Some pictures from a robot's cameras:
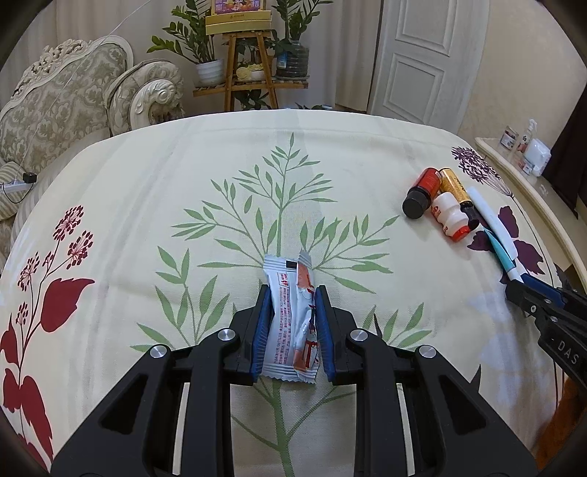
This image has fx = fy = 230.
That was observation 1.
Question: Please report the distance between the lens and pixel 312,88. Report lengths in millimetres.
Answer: 1591 mm

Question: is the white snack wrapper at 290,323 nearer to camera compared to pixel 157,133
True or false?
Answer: true

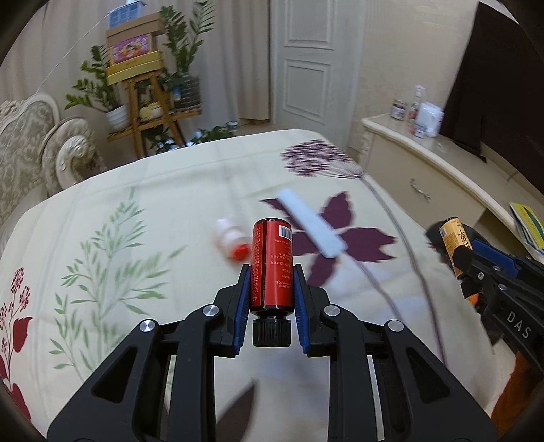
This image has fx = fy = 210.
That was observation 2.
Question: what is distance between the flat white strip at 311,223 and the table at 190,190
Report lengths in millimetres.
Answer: 155 mm

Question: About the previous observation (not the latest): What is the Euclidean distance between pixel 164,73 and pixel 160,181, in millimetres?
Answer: 751 mm

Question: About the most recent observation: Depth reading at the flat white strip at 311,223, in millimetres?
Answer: 205 mm

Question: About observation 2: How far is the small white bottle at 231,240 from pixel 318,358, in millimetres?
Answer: 118 mm

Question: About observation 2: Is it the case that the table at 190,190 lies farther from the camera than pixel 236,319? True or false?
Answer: true

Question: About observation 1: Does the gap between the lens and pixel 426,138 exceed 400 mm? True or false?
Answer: false

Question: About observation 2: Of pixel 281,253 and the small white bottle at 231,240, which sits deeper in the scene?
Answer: the small white bottle at 231,240

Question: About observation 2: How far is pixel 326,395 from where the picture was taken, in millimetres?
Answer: 102 mm

